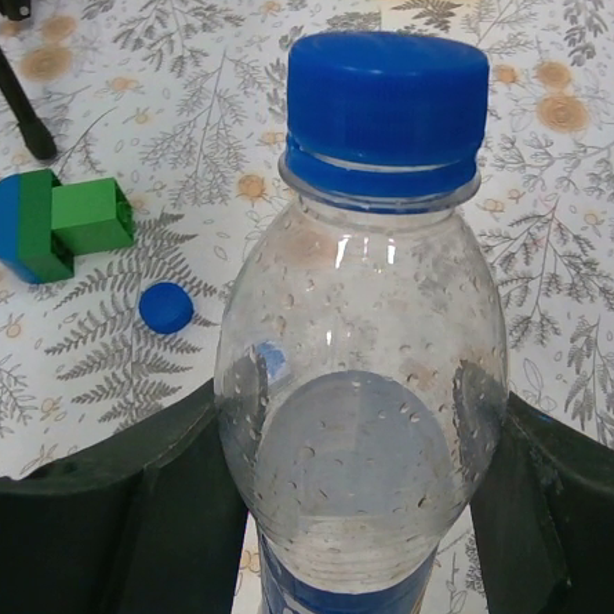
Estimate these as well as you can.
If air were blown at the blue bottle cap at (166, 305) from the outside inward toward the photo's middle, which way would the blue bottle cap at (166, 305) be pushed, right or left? Right
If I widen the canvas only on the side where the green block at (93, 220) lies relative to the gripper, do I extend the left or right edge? Left
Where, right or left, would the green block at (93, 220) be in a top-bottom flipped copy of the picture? Left
